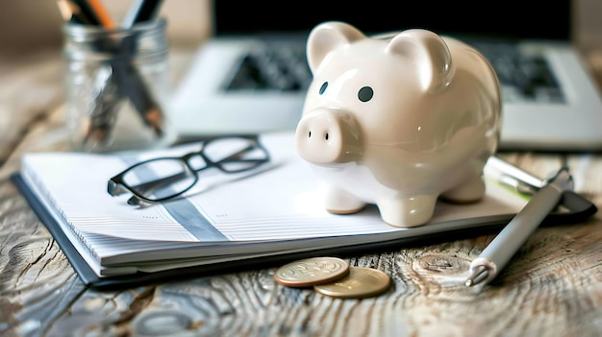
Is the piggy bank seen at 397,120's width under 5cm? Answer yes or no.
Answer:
No.
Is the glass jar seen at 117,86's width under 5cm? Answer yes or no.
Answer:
No.
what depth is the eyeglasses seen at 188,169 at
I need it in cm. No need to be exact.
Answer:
77
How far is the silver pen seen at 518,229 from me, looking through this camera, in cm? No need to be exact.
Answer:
67
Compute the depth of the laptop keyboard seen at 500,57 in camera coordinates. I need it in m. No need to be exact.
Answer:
1.02
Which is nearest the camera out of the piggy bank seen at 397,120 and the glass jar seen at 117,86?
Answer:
piggy bank
